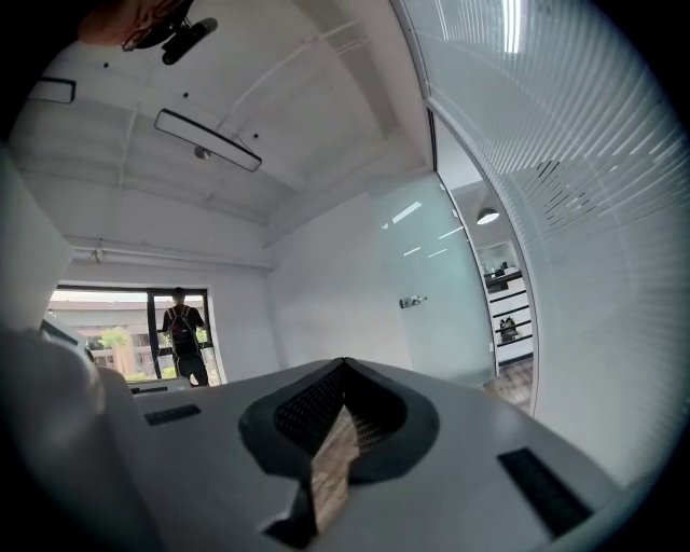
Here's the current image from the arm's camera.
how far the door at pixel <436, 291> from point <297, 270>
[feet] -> Approx. 6.6 feet
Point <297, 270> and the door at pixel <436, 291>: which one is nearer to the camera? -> The door at pixel <436, 291>
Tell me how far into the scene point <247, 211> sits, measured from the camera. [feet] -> Approx. 9.3 feet
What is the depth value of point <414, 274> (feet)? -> Approx. 5.6 feet
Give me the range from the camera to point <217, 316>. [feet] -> Approx. 6.9 feet
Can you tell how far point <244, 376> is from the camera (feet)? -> Approx. 7.0 feet
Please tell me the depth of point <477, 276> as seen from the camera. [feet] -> Approx. 4.5 feet
